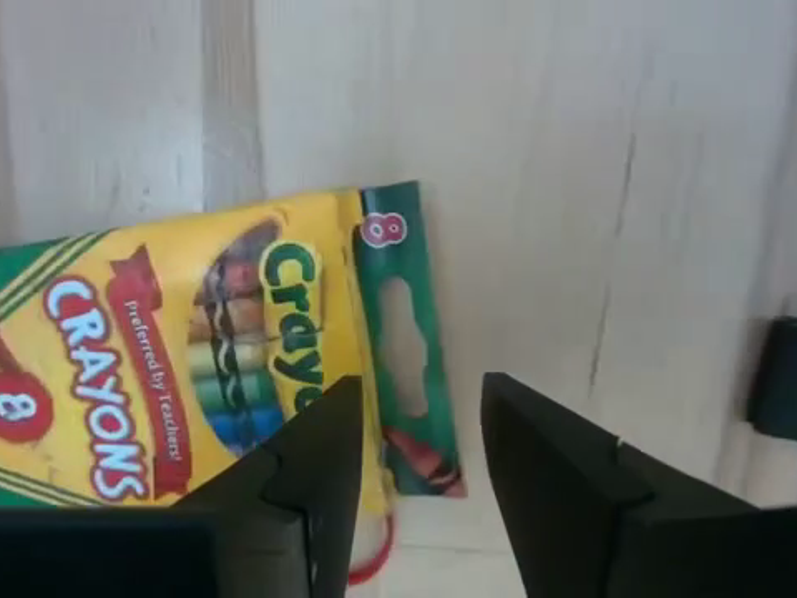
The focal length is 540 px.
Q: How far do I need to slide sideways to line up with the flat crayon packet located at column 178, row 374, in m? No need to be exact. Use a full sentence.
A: Relative to the jaws, the side-to-side position of the flat crayon packet located at column 178, row 374 is 0.05 m to the left.
